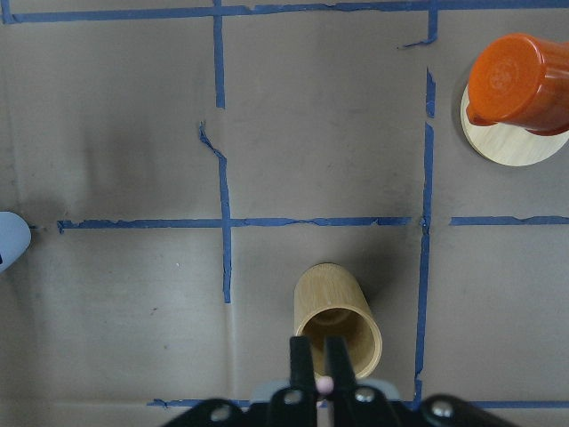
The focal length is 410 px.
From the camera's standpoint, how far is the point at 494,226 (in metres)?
0.48

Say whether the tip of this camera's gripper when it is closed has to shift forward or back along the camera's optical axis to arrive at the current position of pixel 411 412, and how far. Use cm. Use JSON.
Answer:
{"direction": "back", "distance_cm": 4.5}

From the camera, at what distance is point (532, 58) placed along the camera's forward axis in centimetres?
29.2

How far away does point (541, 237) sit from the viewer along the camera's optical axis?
0.48 metres

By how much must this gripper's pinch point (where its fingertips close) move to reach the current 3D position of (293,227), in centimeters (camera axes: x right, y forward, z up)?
(-0.6, 32.9, 4.0)

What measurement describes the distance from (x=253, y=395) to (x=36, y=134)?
0.41 metres

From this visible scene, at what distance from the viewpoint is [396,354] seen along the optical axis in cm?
51.1

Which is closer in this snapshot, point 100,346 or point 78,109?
point 78,109

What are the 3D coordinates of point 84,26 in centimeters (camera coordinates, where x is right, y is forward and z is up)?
(-23.0, 45.7, 20.6)

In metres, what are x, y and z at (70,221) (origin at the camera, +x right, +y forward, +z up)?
(-0.266, 0.497, -0.013)

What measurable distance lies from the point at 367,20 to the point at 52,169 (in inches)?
15.83

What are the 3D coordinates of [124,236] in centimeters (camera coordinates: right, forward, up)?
(-20.0, 49.8, -3.1)

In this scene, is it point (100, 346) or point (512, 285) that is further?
point (100, 346)

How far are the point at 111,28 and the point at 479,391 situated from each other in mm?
618

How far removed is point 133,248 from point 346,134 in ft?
0.95

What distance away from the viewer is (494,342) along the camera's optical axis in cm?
50.4

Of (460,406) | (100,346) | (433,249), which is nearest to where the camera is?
(460,406)

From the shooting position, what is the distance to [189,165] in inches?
18.90

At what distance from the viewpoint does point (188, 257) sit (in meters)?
0.50

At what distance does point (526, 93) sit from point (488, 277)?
26.2 centimetres

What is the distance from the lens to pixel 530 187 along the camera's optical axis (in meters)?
0.47

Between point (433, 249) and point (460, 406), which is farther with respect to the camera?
point (433, 249)

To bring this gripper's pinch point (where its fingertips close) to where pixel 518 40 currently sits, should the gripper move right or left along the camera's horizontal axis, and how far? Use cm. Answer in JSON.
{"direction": "right", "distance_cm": 15.8}

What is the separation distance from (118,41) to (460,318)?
515mm

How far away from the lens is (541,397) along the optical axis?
1.691ft

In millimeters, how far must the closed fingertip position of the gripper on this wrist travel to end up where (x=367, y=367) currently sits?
246

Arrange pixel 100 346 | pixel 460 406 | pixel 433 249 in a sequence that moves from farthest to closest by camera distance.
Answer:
pixel 100 346 > pixel 433 249 > pixel 460 406
